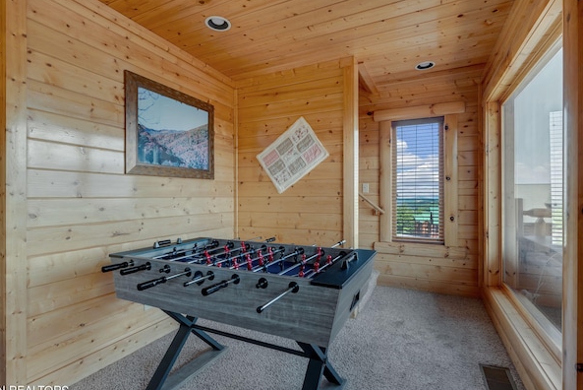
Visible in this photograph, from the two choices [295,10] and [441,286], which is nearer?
[295,10]

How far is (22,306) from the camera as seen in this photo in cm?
161

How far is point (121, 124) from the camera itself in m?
2.17

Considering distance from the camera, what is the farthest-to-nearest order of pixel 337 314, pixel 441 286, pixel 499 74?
pixel 441 286
pixel 499 74
pixel 337 314

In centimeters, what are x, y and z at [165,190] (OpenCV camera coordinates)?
(-108, -4, 249)

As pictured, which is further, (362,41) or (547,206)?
(362,41)

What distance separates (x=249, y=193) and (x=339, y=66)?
162cm

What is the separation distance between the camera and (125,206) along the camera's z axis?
2179 mm

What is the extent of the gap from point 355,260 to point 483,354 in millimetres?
1424

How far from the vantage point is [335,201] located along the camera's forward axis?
282 centimetres

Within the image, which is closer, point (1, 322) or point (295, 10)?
point (1, 322)

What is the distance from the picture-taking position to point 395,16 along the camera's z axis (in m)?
2.16

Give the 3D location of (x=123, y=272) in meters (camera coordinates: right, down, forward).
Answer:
(-0.84, 0.39, 1.44)

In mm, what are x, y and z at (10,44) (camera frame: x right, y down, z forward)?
(-1530, -816, 1594)

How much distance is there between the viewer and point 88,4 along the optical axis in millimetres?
1978

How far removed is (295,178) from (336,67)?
116 centimetres

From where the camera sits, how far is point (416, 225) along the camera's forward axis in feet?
12.1

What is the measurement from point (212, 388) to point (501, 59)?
3.24 m

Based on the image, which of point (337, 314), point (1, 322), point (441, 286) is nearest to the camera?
point (337, 314)

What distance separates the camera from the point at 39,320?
1695 millimetres

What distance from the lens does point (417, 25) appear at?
2262 millimetres

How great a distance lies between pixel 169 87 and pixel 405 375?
113 inches

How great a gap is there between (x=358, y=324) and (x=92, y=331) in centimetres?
210
